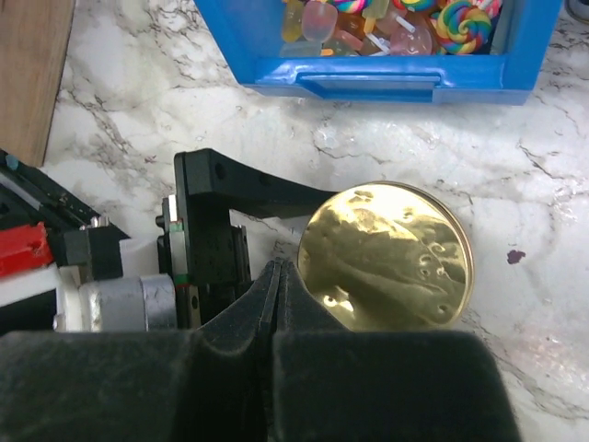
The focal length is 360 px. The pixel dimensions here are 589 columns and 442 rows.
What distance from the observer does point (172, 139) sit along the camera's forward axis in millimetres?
308

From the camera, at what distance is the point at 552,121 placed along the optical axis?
0.194m

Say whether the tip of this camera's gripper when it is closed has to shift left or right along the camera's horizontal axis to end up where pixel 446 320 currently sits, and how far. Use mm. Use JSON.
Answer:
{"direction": "right", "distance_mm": 72}

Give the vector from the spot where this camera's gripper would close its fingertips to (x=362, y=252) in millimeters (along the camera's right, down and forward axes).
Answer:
(37, -5, 25)

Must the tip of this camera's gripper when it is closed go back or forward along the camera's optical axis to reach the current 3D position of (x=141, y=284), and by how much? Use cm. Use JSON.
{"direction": "back", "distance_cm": 4.5}

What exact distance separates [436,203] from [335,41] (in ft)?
0.391

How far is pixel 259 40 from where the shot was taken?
202mm

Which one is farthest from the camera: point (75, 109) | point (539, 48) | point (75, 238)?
point (75, 109)

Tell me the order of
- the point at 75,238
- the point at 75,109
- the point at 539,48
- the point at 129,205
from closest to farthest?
the point at 75,238, the point at 539,48, the point at 129,205, the point at 75,109

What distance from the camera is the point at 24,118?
0.374 meters

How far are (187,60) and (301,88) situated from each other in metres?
0.144

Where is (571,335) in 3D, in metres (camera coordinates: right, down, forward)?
(0.152, 0.062, 0.197)

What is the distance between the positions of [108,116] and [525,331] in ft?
1.234

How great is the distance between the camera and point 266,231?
0.274 m

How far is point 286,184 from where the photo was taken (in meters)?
0.199

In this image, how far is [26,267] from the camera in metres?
0.098

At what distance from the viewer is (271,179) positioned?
0.633 ft

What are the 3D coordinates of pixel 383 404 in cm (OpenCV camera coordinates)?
(0.7, 1.5, 3.0)

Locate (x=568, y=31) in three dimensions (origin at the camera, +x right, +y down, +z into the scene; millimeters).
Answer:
(144, -102, 189)

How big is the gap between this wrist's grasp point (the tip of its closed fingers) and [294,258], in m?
0.117

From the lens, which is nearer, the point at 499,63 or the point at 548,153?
the point at 499,63

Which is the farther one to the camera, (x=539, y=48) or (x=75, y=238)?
(x=539, y=48)

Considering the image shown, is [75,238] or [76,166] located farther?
[76,166]

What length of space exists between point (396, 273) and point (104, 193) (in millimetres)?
300

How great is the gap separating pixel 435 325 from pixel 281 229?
0.138m

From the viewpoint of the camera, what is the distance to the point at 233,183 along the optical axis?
17.0 cm

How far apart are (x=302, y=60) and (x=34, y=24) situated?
33.3cm
